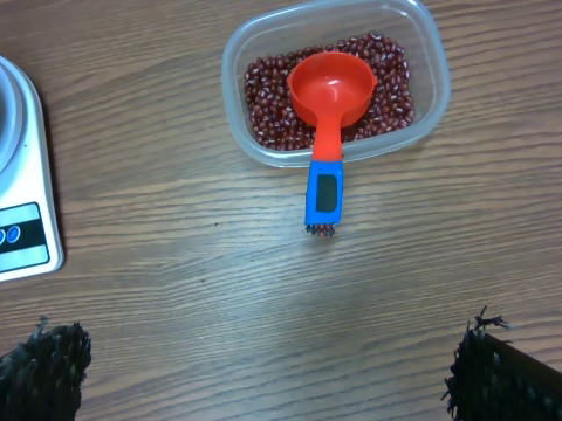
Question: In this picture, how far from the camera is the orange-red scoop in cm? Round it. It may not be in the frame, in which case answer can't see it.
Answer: Roughly 32 centimetres.

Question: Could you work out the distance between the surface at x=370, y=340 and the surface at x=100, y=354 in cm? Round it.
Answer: Roughly 24 centimetres.

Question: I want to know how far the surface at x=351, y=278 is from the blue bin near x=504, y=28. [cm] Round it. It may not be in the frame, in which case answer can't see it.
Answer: can't see it

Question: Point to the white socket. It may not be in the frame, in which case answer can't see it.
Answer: can't see it

